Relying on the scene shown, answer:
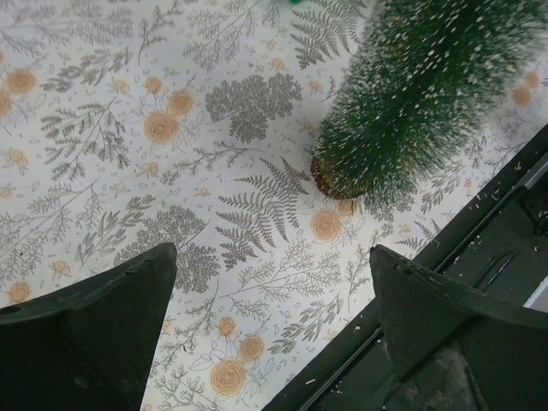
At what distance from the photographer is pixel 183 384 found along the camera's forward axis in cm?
36.8

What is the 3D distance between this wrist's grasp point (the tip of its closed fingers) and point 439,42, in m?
0.135

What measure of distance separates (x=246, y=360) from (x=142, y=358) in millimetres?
301

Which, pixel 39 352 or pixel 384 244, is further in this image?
pixel 384 244

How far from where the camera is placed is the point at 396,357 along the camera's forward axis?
11.6 centimetres

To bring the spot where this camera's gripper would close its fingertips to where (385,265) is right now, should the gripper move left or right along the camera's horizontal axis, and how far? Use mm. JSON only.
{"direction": "right", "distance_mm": 44}

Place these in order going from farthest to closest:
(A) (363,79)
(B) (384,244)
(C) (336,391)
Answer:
(B) (384,244) → (C) (336,391) → (A) (363,79)

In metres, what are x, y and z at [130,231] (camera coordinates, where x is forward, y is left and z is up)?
(0.379, 0.165, -0.026)

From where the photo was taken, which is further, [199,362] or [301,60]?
[301,60]

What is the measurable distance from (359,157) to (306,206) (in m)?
0.158

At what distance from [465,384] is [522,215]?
1.785 ft

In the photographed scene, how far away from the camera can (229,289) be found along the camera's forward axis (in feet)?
1.293

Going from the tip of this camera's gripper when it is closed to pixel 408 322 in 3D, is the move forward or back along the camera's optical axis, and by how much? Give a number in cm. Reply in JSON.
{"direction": "back", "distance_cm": 4.4}

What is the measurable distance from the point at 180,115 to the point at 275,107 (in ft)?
0.402

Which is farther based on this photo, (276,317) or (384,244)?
(384,244)

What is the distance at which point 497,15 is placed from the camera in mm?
147

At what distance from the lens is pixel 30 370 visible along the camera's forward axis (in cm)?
6.2

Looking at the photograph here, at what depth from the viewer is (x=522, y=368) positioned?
0.058 meters

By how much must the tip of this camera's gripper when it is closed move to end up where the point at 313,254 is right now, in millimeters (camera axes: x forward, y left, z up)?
(274, -51, -39)

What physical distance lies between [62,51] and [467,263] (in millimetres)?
593

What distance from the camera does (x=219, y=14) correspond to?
0.443 metres

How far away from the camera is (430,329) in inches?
3.58

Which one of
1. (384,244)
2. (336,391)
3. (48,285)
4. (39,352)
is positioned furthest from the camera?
(384,244)

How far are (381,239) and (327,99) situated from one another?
8.04 inches

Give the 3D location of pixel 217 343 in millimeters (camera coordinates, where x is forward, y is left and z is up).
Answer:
(382, 67, -155)

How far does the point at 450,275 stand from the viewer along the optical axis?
18.18 inches

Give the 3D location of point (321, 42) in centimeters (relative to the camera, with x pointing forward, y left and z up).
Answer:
(47.2, -6.6, 23.6)
